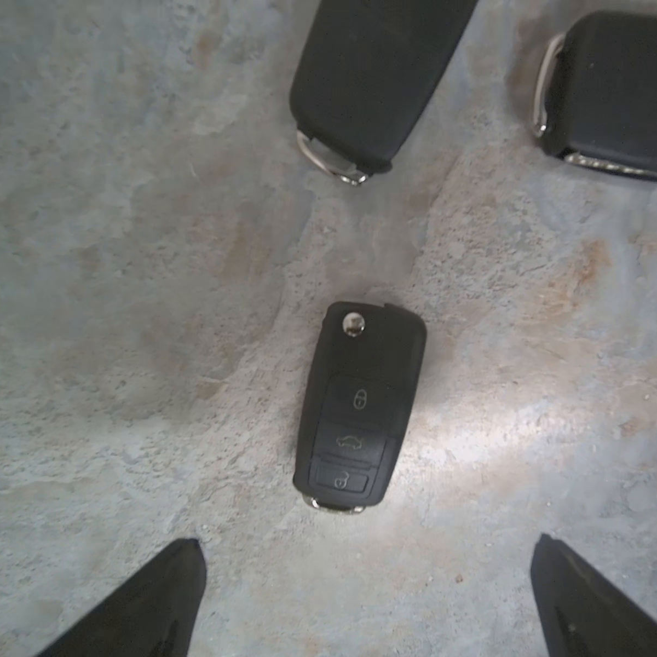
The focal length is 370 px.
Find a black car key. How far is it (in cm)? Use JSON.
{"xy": [364, 375], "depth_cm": 10.8}
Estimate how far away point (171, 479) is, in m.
0.128
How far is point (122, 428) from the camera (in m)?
0.122
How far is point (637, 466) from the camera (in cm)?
14.1
